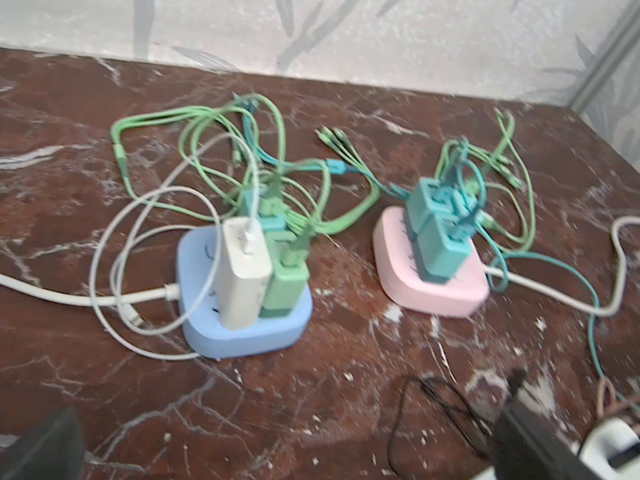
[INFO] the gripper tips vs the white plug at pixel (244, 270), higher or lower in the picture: lower
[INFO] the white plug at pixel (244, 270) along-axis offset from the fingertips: 15.6 centimeters
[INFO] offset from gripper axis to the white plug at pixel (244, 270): left 2.3 centimeters, then down 7.5 centimeters
